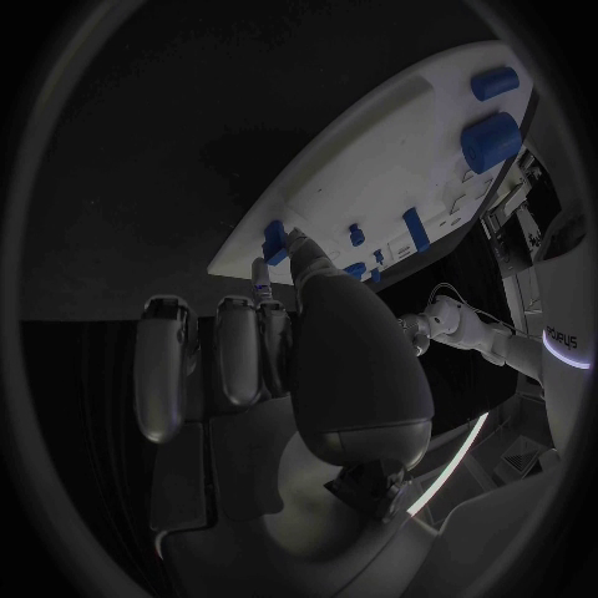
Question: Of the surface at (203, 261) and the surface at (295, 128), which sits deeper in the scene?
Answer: surface at (203, 261)

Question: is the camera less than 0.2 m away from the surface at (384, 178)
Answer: Yes

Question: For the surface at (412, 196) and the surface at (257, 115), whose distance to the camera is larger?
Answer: surface at (412, 196)

